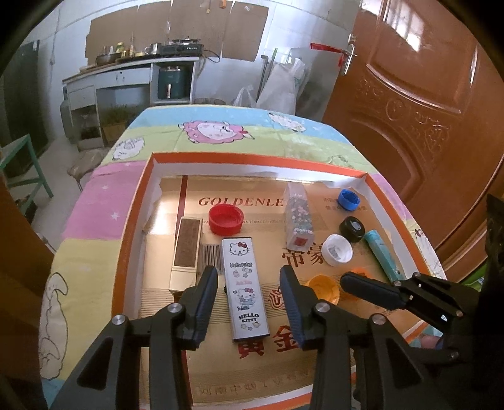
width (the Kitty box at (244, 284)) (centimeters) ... 2.4
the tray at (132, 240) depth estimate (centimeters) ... 12.9
